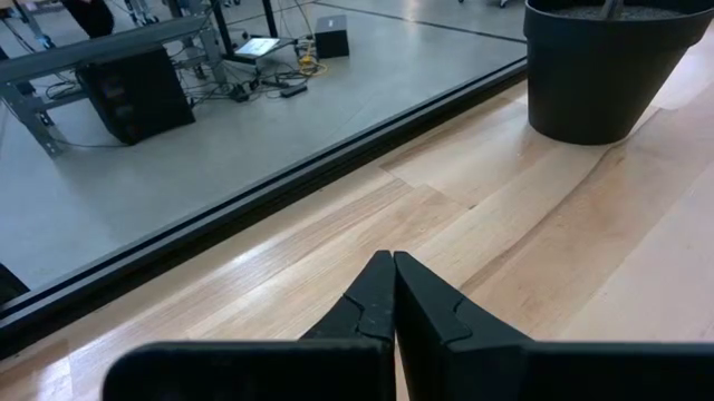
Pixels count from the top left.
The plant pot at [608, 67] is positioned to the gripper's right.
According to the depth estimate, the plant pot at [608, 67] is 0.243 m from the camera.
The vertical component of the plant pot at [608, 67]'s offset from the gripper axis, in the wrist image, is 0.060 m up.
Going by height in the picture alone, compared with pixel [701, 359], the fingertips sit higher.
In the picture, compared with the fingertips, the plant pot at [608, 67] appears higher.
